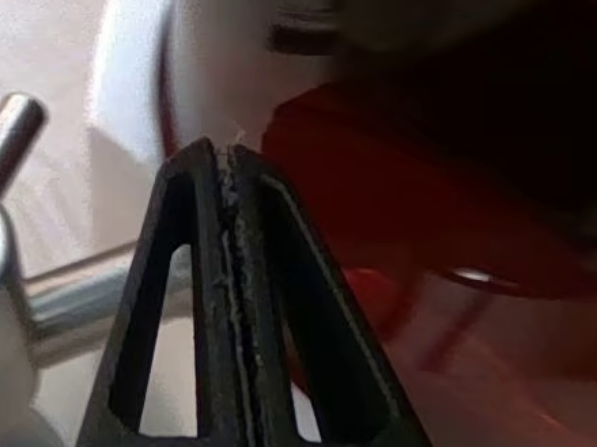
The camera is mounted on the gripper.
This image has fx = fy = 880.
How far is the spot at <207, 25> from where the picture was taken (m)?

0.144 meters

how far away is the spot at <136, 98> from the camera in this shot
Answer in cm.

15.7 centimeters

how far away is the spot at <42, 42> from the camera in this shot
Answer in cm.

45.9 centimeters

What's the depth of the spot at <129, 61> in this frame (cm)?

16.3 centimeters

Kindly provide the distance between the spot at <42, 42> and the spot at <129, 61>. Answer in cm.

32.2 centimeters

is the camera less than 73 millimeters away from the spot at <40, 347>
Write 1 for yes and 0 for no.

0

